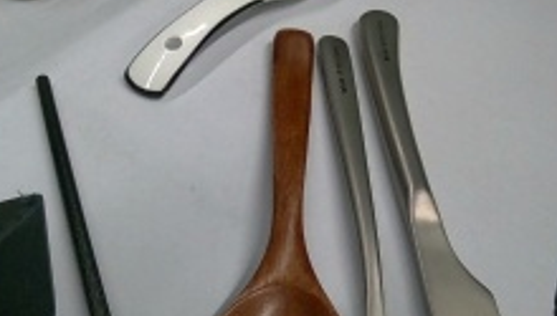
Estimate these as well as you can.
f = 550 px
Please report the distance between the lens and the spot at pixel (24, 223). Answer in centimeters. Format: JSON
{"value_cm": 7.7}

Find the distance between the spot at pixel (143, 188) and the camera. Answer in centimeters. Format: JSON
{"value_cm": 16.5}

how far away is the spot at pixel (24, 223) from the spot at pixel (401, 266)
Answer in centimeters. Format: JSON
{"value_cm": 11.4}

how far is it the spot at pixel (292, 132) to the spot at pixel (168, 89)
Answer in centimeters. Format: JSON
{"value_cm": 4.8}

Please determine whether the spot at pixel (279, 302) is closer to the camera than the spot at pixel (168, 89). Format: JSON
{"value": true}

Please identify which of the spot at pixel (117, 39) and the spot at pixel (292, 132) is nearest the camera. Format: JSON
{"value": "spot at pixel (292, 132)"}

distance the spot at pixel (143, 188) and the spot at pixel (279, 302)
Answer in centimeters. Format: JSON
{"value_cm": 5.9}

